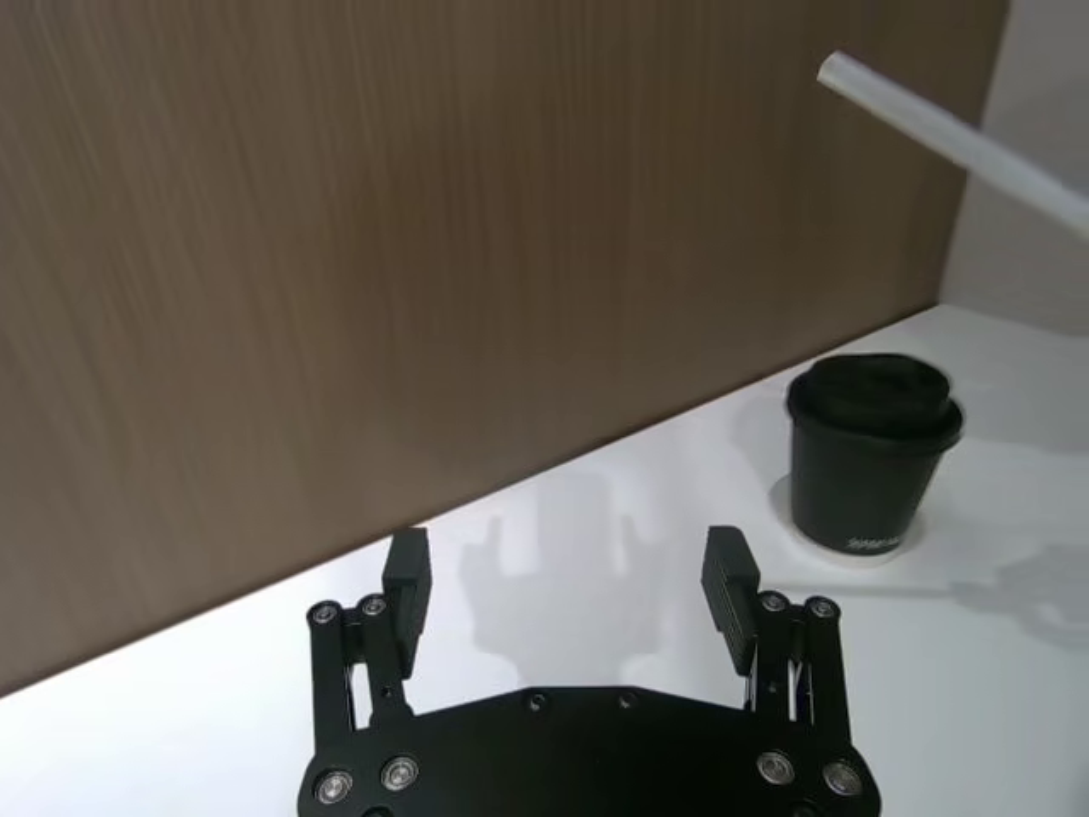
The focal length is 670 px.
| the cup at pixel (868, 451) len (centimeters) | 11.3 |
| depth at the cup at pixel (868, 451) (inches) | 13.2 |
